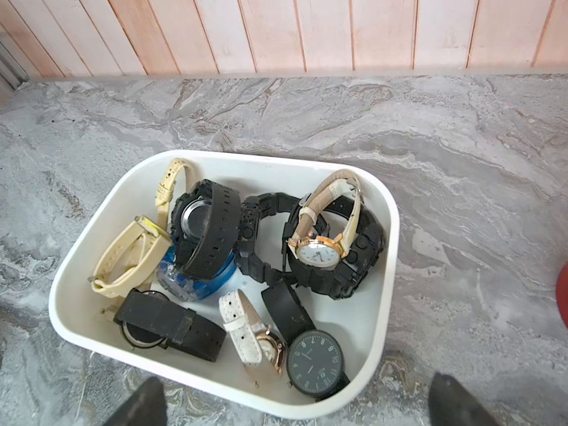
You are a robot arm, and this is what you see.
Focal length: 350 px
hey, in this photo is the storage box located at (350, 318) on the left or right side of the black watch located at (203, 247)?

right

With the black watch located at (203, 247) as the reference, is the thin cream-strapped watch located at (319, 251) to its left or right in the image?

right

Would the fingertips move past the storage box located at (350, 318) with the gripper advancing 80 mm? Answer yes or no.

no

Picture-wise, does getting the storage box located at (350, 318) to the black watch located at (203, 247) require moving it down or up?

up

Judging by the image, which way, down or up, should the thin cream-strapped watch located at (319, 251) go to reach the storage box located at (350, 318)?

down

